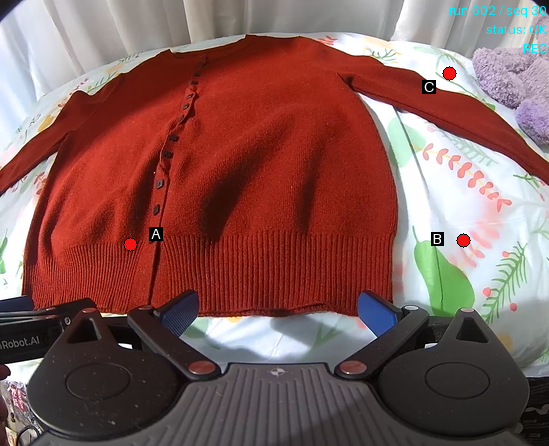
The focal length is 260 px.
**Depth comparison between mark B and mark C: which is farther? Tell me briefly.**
It's mark C.

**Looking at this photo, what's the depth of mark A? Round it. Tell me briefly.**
Roughly 21 cm from the viewpoint.

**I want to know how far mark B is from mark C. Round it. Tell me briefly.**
Straight line: 35 cm.

